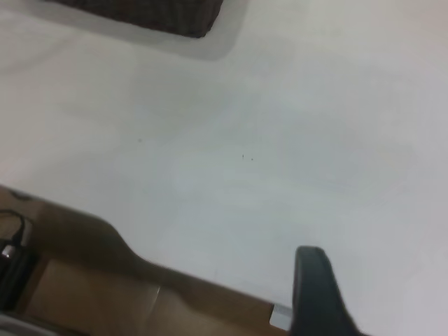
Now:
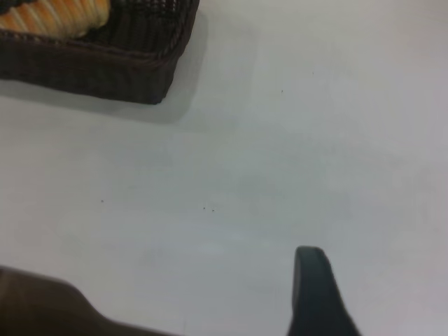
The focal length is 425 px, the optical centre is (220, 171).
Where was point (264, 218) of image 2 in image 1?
[306, 170]
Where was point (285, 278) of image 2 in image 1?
[321, 234]
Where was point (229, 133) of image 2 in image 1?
[276, 75]
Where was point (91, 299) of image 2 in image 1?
[126, 237]
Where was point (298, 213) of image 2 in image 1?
[342, 168]
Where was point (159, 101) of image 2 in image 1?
[203, 35]
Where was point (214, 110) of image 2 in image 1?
[262, 49]
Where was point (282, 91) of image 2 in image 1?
[339, 31]
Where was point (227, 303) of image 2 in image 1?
[260, 253]
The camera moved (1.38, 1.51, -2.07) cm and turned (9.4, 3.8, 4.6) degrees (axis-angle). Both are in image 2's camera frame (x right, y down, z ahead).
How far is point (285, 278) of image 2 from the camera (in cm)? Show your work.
Same point in image 1: (321, 234)
Lens distortion: small
Without the rotation = (321, 234) rotated by (-9.4, -3.8, -4.6) degrees = (302, 299)
Disparity in y = 299 - 278 = 21 px
Pixels from centre = 299 - 171 = 128 px
Depth = (focal length * move down - pixels from centre * move ahead) / disparity = (425 * 1.51 - 128 * (-2.07)) / 21 = (641.75 - (-264.96)) / 21 = 906.71 / 21 = 43.2 cm
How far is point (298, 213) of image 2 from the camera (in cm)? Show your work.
Same point in image 1: (342, 168)
Lens distortion: small
Without the rotation = (342, 168) rotated by (-9.4, -3.8, -4.6) degrees = (315, 229)
Disparity in x = 315 - 298 = 17 px
Pixels from centre = 315 - 220 = 95 px
Depth = (focal length * move right - pixels from centre * move ahead) / disparity = (425 * 1.38 - 95 * (-2.07)) / 17 = (586.5 - (-196.65)) / 17 = 783.15 / 17 = 46.1 cm
